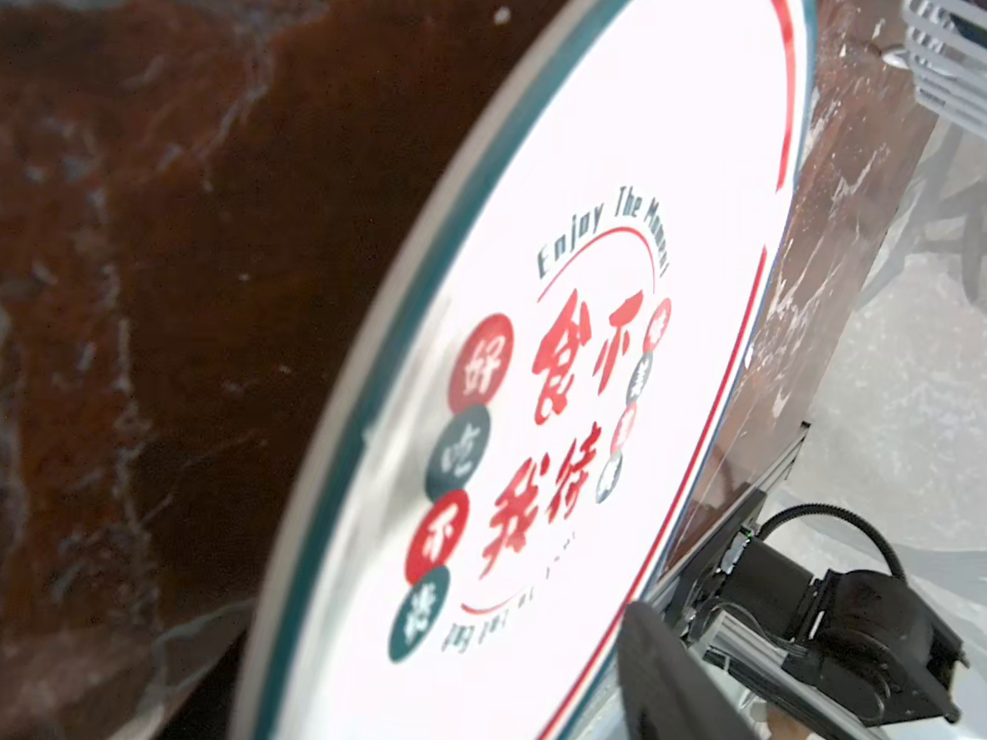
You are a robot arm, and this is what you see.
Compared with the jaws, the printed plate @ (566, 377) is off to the right.
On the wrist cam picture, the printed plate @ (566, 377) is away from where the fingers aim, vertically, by 1.6 cm up.
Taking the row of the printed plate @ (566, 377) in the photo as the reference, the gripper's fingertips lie below it.
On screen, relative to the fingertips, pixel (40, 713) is lower.
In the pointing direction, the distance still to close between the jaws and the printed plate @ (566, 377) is 5.0 cm.
